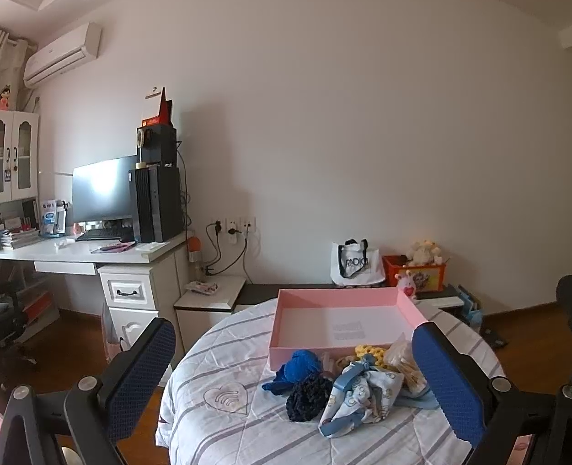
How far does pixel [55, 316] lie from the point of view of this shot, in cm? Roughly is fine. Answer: 195 cm
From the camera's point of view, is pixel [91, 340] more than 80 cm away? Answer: yes
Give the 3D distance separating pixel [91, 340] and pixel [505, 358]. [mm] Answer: 2895 mm
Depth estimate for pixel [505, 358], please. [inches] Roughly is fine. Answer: 51 in
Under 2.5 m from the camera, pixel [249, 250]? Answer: yes
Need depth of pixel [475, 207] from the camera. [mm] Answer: 1744 mm
